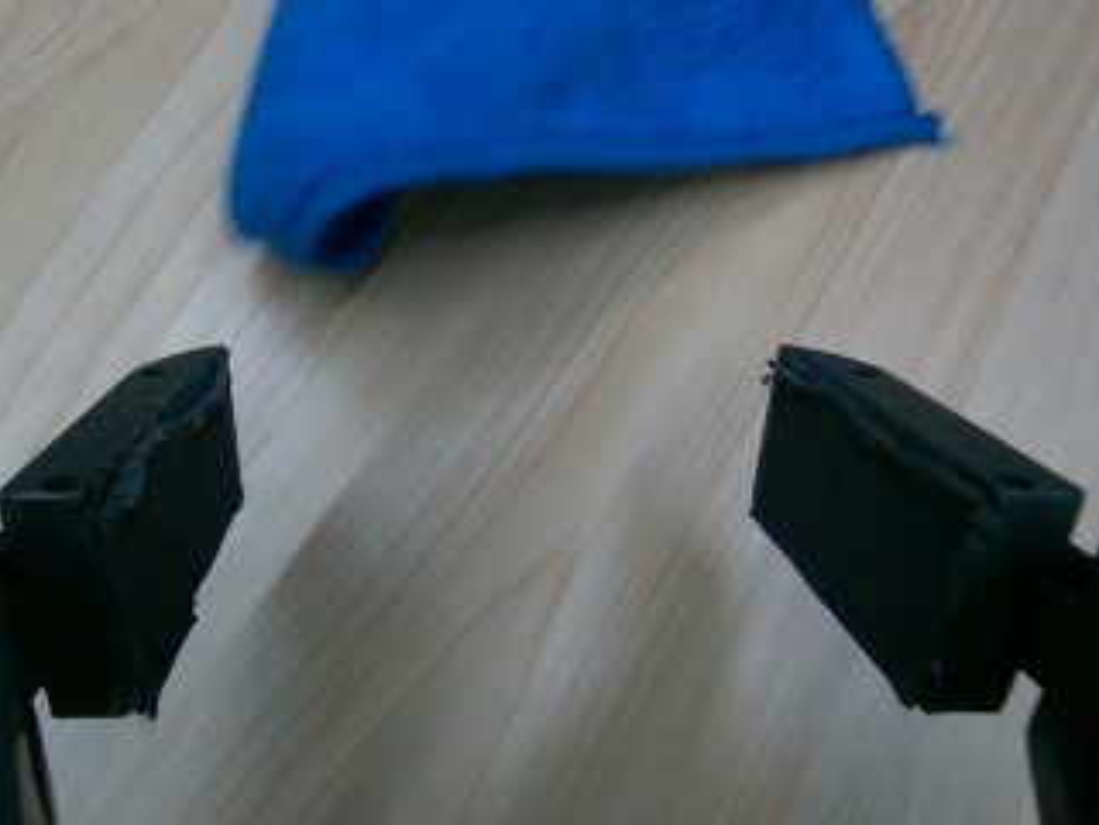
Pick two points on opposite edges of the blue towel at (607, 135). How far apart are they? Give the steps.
Physical size ~ 13.4 cm
Endpoints: (242, 135), (935, 135)
Size in the image = 935 - 242 = 693 px
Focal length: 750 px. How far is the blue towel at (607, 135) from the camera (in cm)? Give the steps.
Depth = focal length * physical size / size in the image = 750 * 13.4 / 693 = 14.5 cm
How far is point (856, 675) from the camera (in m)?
0.106
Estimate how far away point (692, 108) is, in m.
0.145
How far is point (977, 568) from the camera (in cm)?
6.7
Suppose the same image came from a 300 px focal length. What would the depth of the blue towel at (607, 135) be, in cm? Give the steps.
Depth = focal length * physical size / size in the image = 300 * 13.4 / 693 = 5.8 cm
